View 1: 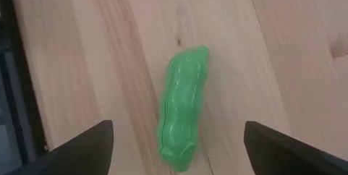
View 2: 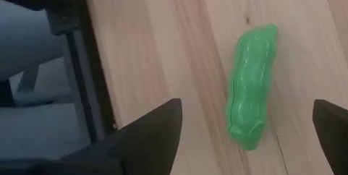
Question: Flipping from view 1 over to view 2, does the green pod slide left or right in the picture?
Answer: Right.

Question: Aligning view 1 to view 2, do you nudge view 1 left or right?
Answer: Right.

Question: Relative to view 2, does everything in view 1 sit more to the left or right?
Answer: Left.

